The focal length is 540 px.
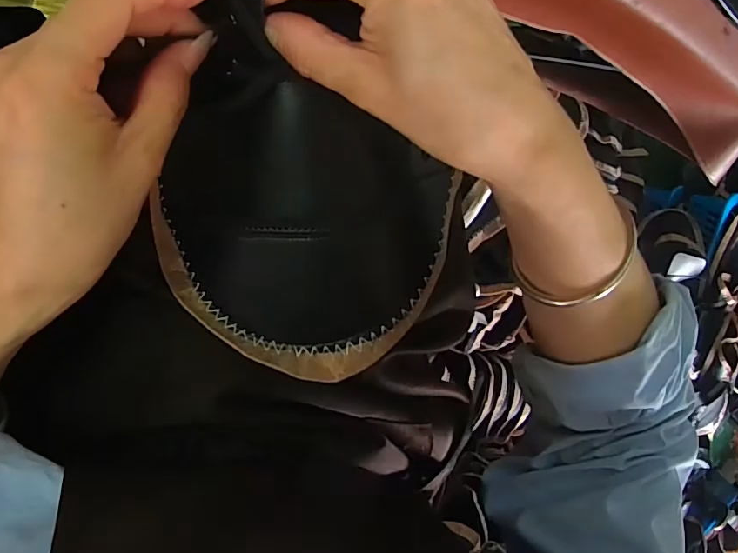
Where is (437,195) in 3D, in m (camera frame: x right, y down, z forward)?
(0.035, -0.039, 0.265)

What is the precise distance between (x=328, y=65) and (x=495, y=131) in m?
0.057

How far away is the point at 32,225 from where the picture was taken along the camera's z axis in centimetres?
13.0

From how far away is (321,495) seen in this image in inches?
11.62

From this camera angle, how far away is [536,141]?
0.550 feet

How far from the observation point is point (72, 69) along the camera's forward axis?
0.113 metres

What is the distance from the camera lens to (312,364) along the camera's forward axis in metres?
0.252

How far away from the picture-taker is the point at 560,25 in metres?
0.357

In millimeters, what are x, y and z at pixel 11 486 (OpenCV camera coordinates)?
(-128, 85, 159)

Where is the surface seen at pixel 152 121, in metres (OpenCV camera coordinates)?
(-0.065, -0.049, 0.151)

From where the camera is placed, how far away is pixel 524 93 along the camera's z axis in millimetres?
161

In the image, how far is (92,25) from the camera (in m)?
0.114

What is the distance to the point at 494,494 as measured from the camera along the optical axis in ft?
0.906
